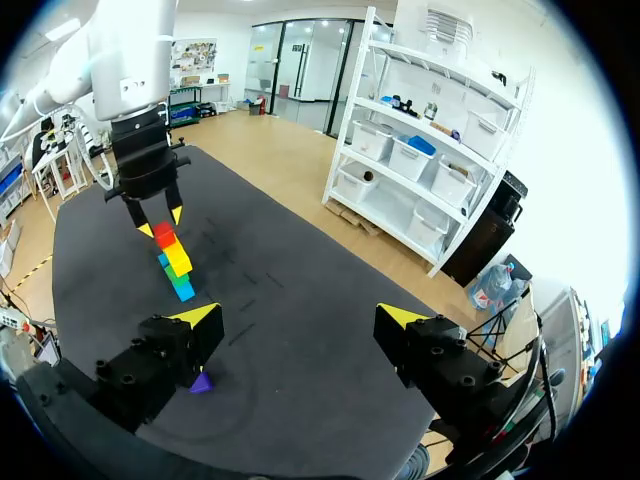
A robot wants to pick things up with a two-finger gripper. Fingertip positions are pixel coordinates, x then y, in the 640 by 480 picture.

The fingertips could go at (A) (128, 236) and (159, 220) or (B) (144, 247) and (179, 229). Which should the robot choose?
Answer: B

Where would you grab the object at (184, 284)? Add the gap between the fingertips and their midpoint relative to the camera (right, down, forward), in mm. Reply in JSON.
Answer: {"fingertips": [[164, 257], [172, 221]], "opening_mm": 85, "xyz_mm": [-230, 7, 300]}

